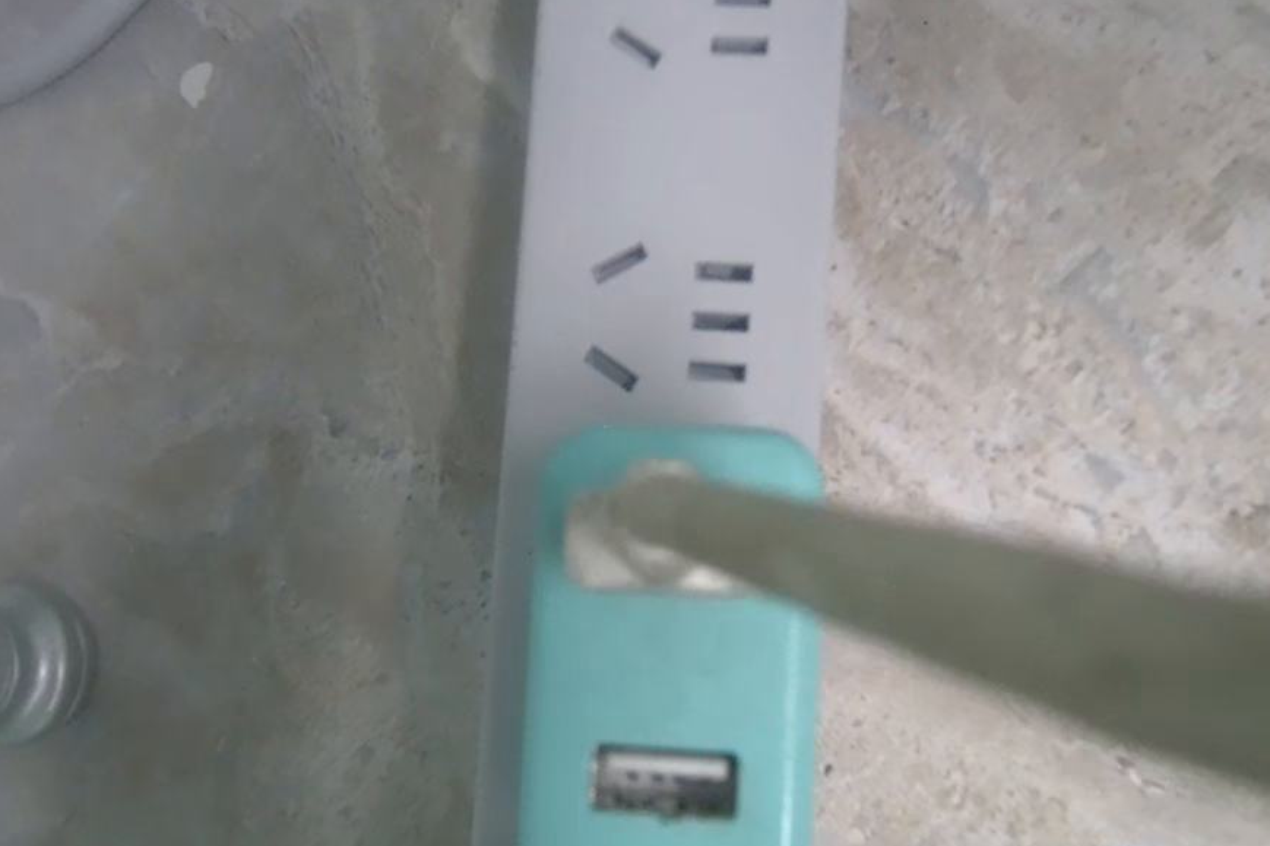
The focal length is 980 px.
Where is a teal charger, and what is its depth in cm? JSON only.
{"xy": [708, 836], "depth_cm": 7.5}
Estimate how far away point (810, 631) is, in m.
0.077
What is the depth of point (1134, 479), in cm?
13.0
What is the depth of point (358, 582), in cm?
15.7
